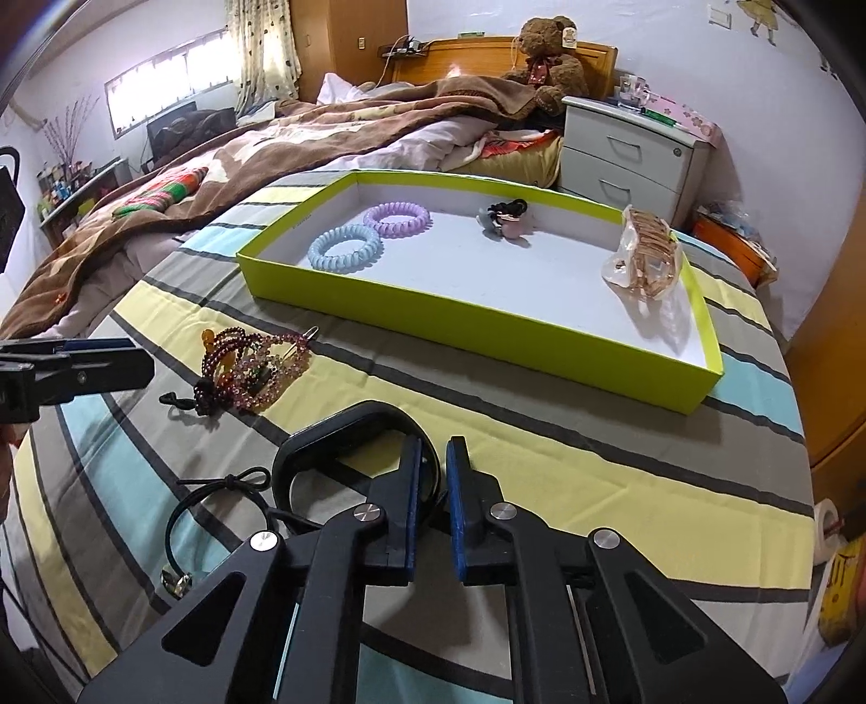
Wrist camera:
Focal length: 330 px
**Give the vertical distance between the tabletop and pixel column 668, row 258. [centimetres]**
Roughly 4.3 cm.

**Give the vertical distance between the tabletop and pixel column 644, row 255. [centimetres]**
Roughly 4.1 cm.

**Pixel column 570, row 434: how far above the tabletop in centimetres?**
Roughly 0.0 cm.

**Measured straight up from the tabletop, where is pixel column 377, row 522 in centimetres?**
Roughly 4.6 cm.

